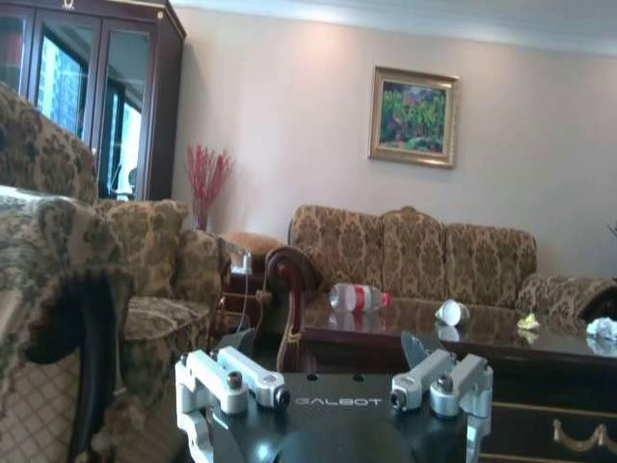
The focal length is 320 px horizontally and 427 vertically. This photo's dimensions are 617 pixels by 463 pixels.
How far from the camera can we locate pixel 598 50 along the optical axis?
300.7 centimetres

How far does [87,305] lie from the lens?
0.576 m

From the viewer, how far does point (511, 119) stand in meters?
2.953

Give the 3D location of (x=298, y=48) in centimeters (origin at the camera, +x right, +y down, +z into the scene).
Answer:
(-14.3, -130.4, 295.3)

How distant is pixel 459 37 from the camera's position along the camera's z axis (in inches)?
117.86

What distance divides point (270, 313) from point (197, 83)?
1.887 meters

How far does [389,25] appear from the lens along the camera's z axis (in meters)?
2.982

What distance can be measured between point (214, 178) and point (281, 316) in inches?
49.72

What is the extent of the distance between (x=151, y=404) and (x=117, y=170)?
85.84 inches

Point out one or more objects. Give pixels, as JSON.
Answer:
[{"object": "red cap", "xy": [386, 299]}]

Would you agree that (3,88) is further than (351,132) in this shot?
No

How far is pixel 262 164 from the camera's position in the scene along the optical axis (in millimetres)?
2888

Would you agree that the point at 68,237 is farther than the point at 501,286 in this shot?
No

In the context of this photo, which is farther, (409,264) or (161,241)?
(409,264)

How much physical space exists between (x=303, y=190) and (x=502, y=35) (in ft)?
7.301

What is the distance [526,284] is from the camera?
8.116 ft

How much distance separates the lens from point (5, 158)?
3.364ft

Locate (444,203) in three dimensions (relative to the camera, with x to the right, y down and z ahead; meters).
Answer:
(1.219, -0.207, 2.898)
